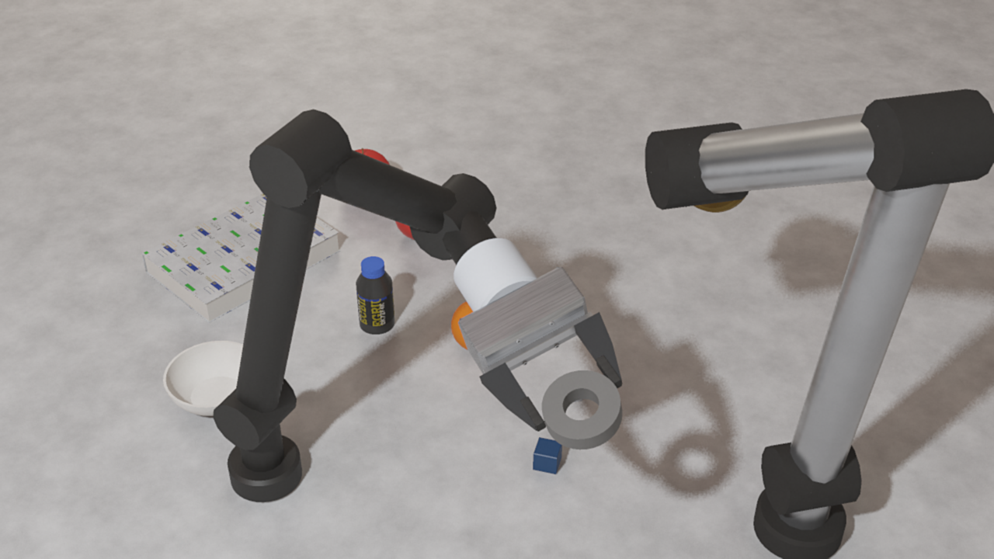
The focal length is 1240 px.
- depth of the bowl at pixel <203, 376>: 1.55 m.
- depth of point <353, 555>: 1.34 m.
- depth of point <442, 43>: 2.24 m.
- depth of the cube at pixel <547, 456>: 1.42 m.
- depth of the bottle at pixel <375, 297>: 1.58 m.
